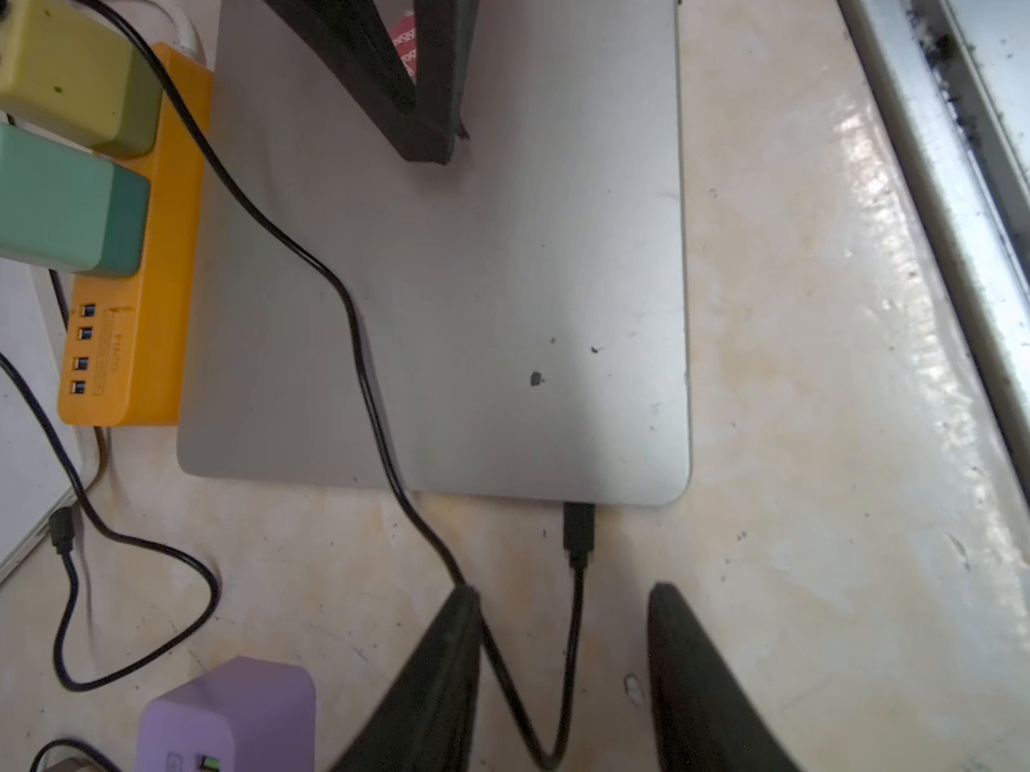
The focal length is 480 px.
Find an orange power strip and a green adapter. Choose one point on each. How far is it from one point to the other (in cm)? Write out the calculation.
Orange power strip: at (130, 315), depth ≈ 19.4 cm
Green adapter: at (53, 208), depth ≈ 17.3 cm
Offset in the image plane ≈ 3.6 cm
Depth offset = 19.4 - 17.3 = 2.1 cm
Distance = √(offset in the image plane² + depth offset²) = √(3.6² + 2.1²) = 4.2 cm
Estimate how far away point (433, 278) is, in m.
0.16
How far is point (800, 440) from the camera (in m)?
0.13
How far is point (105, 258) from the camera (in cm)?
18.7
